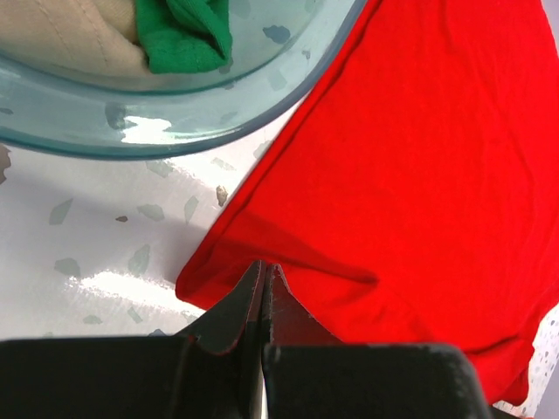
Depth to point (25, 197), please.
Point (25, 197) sits about 5.5 inches away.
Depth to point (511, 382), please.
Point (511, 382) sits about 20.2 inches away.
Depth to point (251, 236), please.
Point (251, 236) sits about 8.0 inches away.
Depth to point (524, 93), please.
Point (524, 93) sits about 14.1 inches away.
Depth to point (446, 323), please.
Point (446, 323) sits about 14.7 inches away.
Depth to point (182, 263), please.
Point (182, 263) sits about 7.3 inches away.
